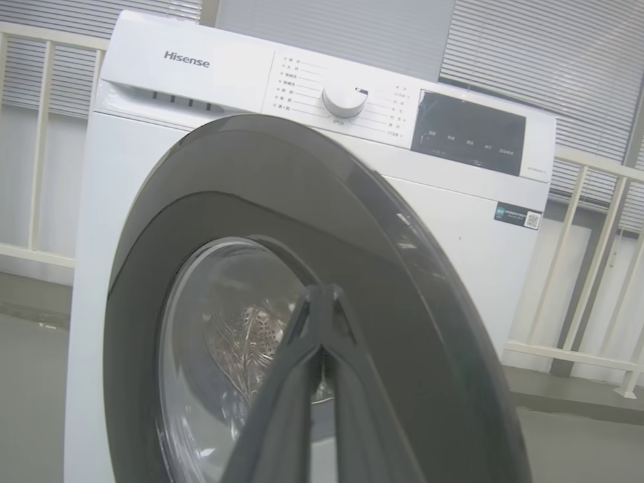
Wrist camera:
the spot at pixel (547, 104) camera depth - 1058 mm.
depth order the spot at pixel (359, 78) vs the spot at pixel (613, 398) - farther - The spot at pixel (613, 398).
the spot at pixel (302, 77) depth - 382 mm.
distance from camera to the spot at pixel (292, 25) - 986 mm.
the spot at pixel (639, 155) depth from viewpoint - 1079 mm.
